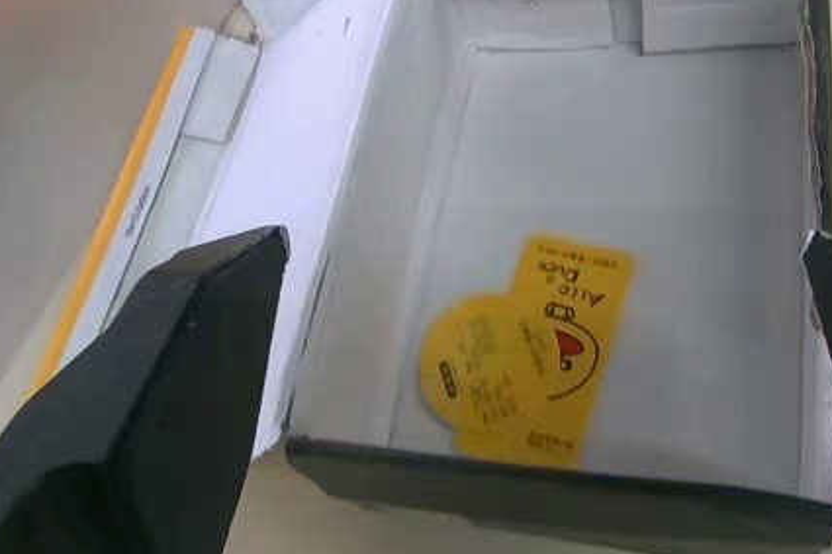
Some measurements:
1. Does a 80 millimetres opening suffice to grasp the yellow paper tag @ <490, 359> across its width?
Yes
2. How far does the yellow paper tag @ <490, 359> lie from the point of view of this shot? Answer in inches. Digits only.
10
